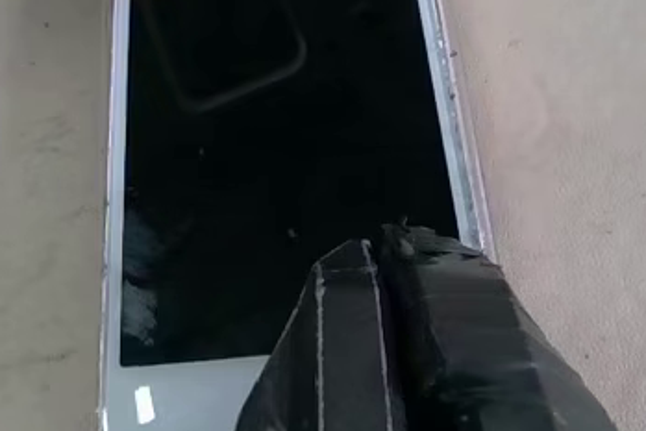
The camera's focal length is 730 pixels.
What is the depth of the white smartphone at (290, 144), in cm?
12.5
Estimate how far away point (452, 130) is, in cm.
12.3
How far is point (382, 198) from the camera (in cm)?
11.9
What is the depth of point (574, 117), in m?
0.13
